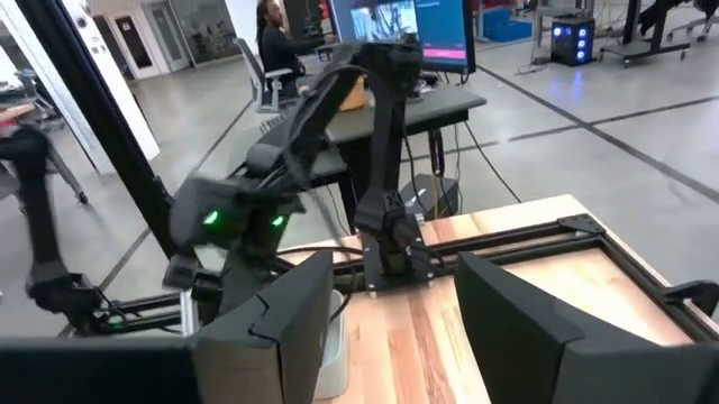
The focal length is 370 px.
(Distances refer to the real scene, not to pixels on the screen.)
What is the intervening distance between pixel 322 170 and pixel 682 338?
2.696 ft

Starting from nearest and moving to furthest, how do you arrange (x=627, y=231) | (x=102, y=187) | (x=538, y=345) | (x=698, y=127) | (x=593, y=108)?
(x=538, y=345), (x=627, y=231), (x=698, y=127), (x=593, y=108), (x=102, y=187)

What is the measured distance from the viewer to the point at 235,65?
19.749 ft

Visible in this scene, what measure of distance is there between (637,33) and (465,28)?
5.323 metres

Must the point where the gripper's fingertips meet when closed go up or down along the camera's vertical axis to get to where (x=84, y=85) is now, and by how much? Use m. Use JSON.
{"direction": "up", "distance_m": 0.174}

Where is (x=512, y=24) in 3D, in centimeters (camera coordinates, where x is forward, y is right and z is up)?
(571.4, 243.1, 284.9)

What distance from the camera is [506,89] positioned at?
4365 millimetres

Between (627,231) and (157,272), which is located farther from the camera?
(157,272)

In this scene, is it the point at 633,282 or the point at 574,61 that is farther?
the point at 574,61

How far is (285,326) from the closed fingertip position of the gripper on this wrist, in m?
0.052

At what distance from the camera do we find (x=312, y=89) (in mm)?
467

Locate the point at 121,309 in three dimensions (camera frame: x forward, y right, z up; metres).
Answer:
(0.738, -0.486, -0.216)

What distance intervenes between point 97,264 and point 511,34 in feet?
20.596

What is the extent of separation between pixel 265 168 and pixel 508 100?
413.3 centimetres

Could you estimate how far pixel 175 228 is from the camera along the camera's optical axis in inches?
15.90

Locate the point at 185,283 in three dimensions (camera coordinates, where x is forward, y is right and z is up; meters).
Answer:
(0.430, -0.206, -0.094)

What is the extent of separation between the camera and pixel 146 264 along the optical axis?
8.190ft

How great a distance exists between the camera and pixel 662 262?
1722mm

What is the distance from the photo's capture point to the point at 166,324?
708mm

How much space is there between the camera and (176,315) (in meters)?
0.704

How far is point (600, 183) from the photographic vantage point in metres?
2.362

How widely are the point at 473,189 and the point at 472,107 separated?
161.1 cm

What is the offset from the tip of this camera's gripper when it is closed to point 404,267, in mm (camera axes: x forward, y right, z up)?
(561, 74, -99)

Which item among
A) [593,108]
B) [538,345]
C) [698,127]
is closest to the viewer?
[538,345]

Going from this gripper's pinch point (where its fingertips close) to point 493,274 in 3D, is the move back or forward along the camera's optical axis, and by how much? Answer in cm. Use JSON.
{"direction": "back", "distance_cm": 2.2}

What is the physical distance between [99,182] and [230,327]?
16.212 ft

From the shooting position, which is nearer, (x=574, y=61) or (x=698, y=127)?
(x=698, y=127)
